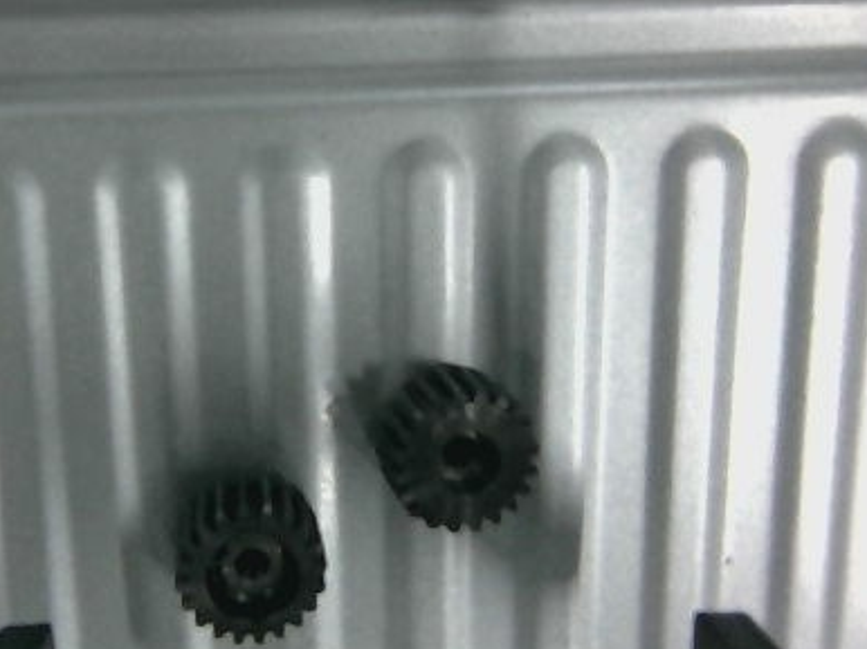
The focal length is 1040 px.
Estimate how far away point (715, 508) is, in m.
0.167
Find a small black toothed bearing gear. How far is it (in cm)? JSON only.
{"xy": [248, 546], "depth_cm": 15.5}
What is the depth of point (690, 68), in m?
0.152
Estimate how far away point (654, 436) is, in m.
0.164
